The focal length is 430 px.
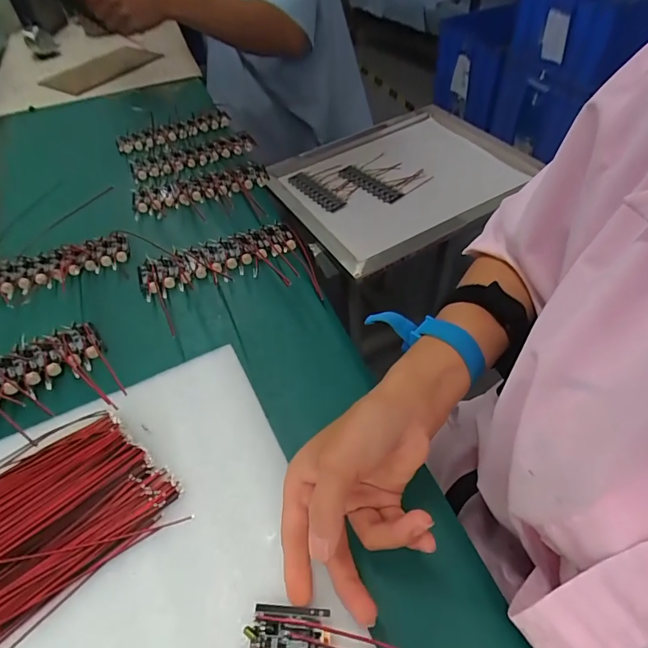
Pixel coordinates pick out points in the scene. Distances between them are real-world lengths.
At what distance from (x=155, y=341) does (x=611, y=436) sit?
340mm

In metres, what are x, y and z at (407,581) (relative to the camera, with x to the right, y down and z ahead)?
(0.050, 0.154, 0.258)

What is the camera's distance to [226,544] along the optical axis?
263 mm

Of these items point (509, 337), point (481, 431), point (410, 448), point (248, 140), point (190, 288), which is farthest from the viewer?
point (248, 140)

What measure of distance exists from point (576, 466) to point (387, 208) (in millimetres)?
789

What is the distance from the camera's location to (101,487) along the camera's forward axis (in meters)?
0.28

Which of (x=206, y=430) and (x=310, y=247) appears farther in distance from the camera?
(x=310, y=247)

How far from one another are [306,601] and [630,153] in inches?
11.31

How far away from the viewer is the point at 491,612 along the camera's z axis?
250 mm

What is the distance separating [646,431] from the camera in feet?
0.57

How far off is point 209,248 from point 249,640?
0.34m

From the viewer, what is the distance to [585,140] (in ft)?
0.78

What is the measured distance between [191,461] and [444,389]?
178 mm

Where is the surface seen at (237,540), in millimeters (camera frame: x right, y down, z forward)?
(-53, 133, 264)

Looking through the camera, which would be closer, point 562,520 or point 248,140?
point 562,520

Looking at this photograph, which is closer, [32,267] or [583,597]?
[583,597]

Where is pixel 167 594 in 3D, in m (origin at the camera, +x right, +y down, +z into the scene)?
(-0.089, 0.155, 0.245)

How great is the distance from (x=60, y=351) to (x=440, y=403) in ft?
1.03

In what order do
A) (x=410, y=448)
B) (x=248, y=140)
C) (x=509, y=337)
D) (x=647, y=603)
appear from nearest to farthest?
(x=647, y=603) → (x=410, y=448) → (x=509, y=337) → (x=248, y=140)

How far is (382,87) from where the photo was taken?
8.482ft

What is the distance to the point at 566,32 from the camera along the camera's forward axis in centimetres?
144.4

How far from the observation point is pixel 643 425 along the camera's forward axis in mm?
173

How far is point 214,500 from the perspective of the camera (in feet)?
0.92
